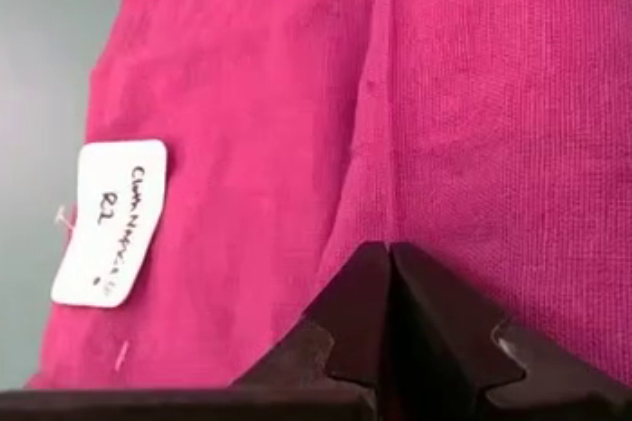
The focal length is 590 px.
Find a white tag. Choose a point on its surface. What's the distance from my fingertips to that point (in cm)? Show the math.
Where the fingertips would meet: pixel (386, 272), depth ~ 11.0 cm
White tag: pixel (112, 223), depth ~ 16.7 cm
Ahead = object depth - fingertip depth = 16.7 - 11.0 = 5.7 cm
Right of the fingertips ~ -7.3 cm
Down from the fingertips ~ -0.4 cm
Distance = sqrt(ahead**2 + right**2 + down**2) = sqrt(5.7**2 + (-7.3)**2 + (-0.4)**2) = 9.3 cm
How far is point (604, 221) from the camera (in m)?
0.093
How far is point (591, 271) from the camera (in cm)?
9.2
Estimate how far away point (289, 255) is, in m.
0.129
